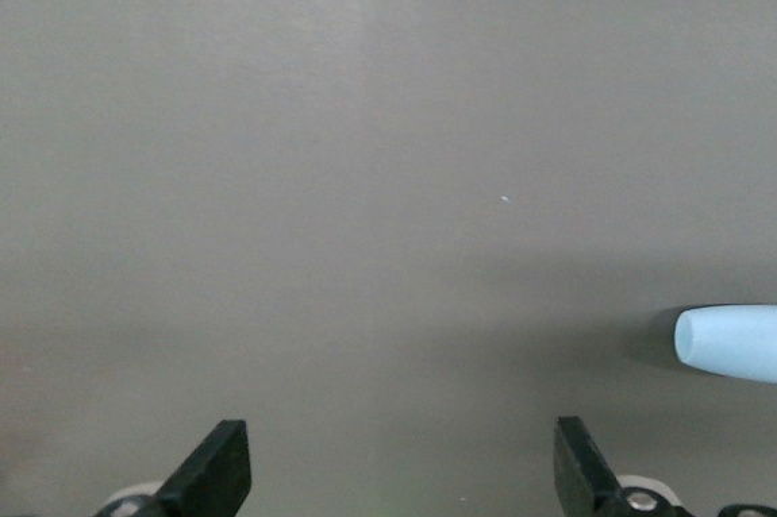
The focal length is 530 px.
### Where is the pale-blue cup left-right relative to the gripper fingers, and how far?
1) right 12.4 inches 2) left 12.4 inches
1

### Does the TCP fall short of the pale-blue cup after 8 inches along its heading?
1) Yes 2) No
1

